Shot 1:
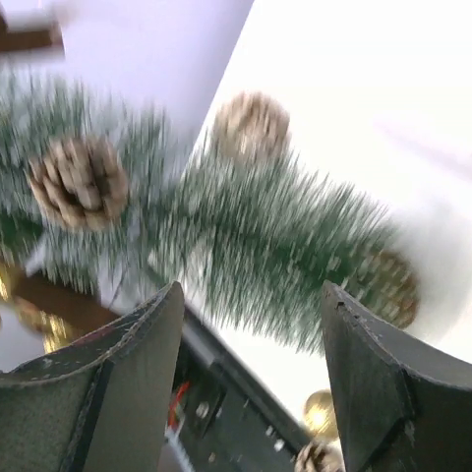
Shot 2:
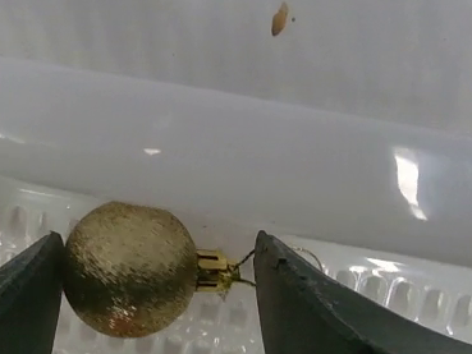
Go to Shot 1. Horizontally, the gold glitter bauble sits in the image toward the right.
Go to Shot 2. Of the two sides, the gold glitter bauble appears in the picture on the left.
